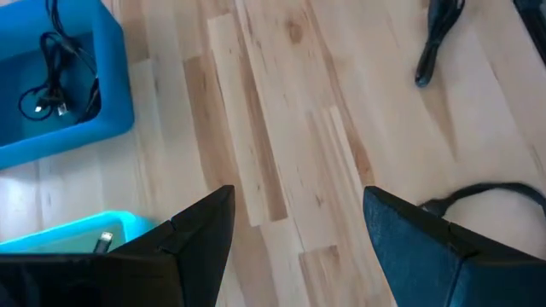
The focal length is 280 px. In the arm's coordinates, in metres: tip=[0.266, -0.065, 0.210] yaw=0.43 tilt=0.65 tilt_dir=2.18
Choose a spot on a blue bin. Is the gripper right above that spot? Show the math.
Blue bin: at (32, 140)
Spot straight below the gripper: (310, 227)
Offset right in the picture ~ -0.297 m
Offset up in the picture ~ 0.090 m
Picture right, in the arm's axes = (cos(yaw), sin(yaw)) = (cos(0.43), sin(0.43)) = (0.909, 0.417)
Picture up, in the arm's axes = (-sin(yaw), cos(yaw)) = (-0.417, 0.909)
Move = offset right * picture right + offset up * picture up = -0.297 * (0.909, 0.417) + 0.090 * (-0.417, 0.909) = (-0.308, -0.042) m
Target = tip + move = (0.266, -0.065) + (-0.308, -0.042) = (-0.042, -0.107) m
Distance to move = sqrt((-0.308)**2 + (-0.042)**2) = 0.311 m
Lined up (within 0.02 m)? 0.311 >= 0.02, so no
